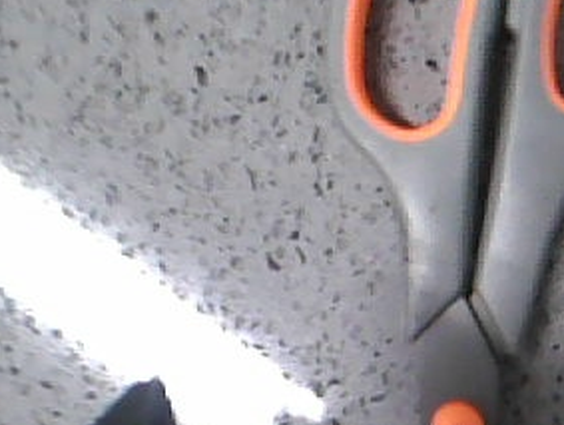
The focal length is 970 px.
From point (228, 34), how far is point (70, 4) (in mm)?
36

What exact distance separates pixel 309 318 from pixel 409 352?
0.84 inches

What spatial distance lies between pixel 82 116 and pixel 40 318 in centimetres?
4.3

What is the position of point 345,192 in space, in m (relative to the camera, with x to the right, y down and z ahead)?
(0.013, -0.004, 0.200)

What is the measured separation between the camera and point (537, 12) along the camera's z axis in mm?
183

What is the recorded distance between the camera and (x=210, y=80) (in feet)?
0.687

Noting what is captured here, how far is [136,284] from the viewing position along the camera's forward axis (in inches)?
8.21

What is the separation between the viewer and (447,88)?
19.7 cm

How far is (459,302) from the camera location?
0.609ft

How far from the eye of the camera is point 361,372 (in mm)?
196

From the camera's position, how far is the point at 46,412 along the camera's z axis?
211 mm

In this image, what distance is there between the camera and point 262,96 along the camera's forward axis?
0.206 m

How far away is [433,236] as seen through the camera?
0.185m

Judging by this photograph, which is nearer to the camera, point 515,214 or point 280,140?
point 515,214

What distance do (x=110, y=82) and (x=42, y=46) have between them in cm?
1.8

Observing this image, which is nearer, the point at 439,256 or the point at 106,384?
the point at 439,256

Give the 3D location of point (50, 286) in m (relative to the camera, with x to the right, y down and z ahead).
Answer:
(-0.048, 0.015, 0.213)

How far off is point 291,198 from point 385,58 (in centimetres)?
3.5

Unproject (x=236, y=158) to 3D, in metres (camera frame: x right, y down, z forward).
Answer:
(-0.010, -0.011, 0.206)

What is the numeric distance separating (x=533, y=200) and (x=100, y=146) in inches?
3.65

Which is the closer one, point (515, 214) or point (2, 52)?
point (515, 214)
